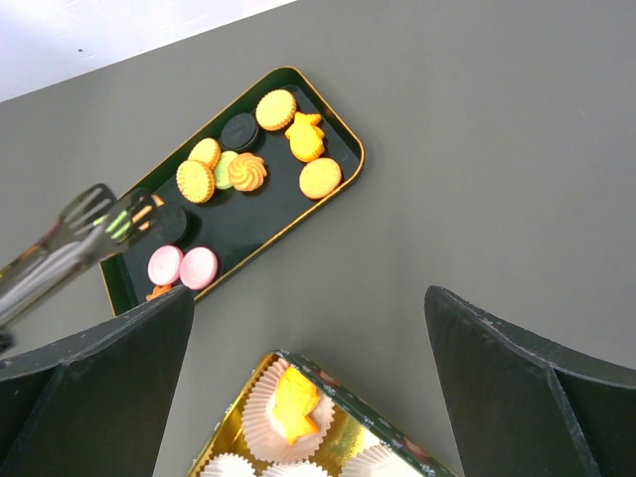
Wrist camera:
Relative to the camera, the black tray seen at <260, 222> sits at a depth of 40.7 cm.
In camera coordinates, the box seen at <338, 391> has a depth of 29.3 cm.
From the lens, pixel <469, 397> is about 10.7 cm away.
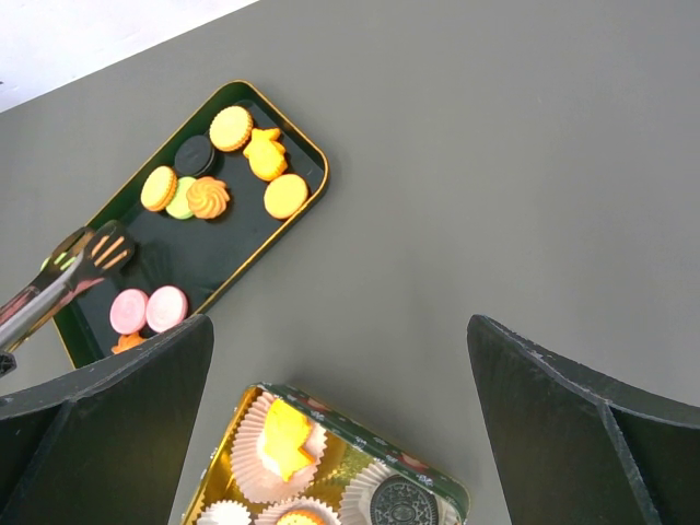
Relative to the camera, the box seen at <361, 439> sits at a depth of 28.8 cm.
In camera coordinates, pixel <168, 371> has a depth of 11.3 cm.
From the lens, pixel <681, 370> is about 27.0 cm away.
